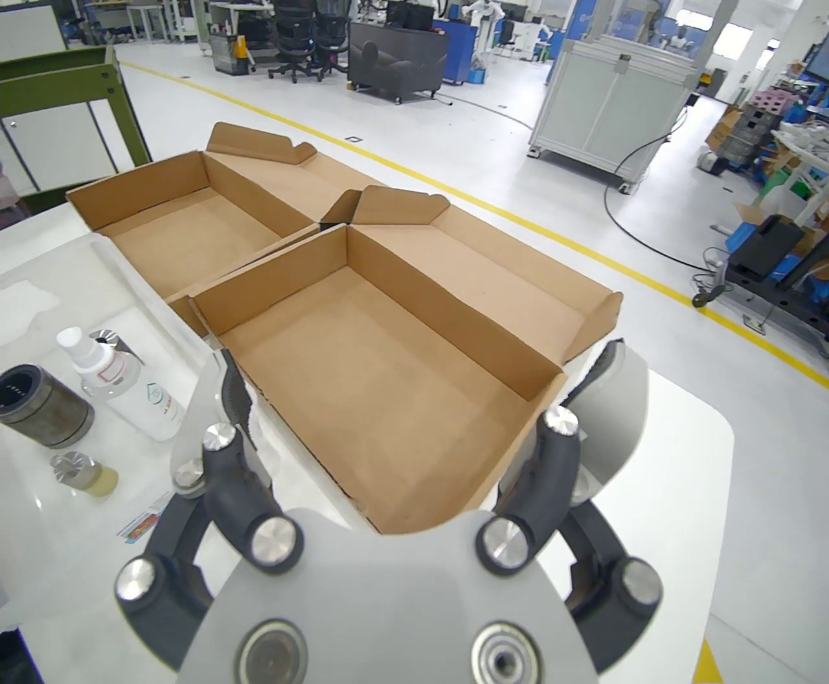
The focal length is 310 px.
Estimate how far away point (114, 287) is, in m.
0.36
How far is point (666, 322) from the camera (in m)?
1.36
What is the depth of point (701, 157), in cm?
292.9
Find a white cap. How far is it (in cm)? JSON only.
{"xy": [90, 357], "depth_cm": 20.3}
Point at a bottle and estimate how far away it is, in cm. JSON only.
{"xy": [113, 376], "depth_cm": 21.7}
